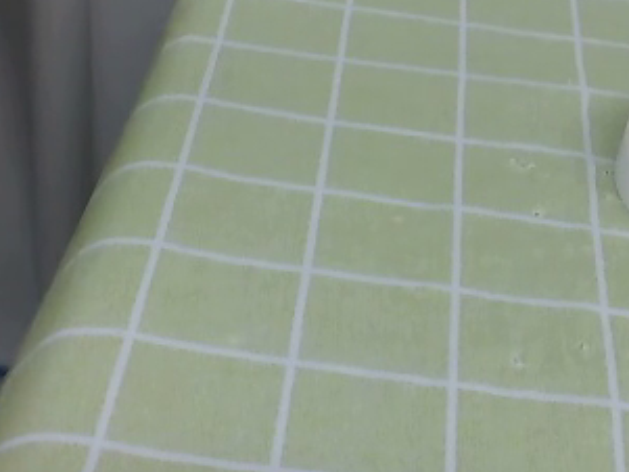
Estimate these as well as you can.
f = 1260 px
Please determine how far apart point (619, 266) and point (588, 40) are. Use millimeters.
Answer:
About 141 millimeters, straight-line.
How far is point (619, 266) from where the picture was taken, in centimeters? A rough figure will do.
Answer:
Roughly 42 centimeters.
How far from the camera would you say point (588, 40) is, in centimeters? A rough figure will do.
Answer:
I'd estimate 53 centimeters.
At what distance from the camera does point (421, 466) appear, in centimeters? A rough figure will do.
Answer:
It's 35 centimeters away.
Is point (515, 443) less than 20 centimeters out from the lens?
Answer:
Nope
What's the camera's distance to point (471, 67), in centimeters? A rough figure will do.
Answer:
It's 50 centimeters away.
